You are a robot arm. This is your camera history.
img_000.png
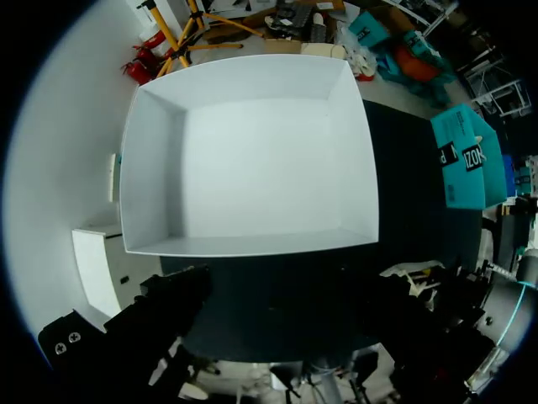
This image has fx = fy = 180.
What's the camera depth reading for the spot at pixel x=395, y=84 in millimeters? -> 1101
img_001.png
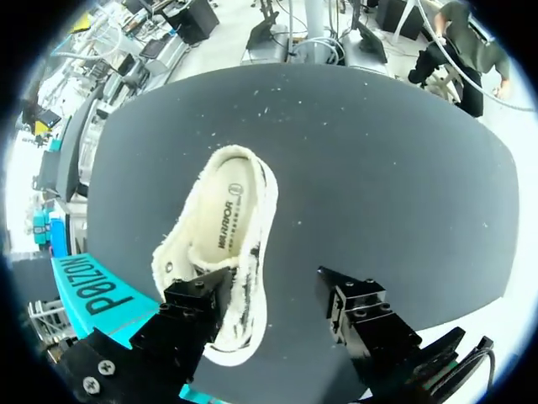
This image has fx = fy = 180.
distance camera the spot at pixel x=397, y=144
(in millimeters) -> 171
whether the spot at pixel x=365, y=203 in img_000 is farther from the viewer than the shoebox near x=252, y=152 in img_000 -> no
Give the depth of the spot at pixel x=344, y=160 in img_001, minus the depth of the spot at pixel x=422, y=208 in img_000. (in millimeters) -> -171
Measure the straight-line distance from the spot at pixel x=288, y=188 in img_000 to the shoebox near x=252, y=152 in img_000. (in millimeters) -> 103
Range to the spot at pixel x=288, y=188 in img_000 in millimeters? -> 343
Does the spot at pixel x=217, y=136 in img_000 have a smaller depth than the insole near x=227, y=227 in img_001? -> no
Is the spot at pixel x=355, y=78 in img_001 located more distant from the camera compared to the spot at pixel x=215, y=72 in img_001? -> no
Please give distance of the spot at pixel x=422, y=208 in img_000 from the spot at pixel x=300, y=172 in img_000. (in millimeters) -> 348
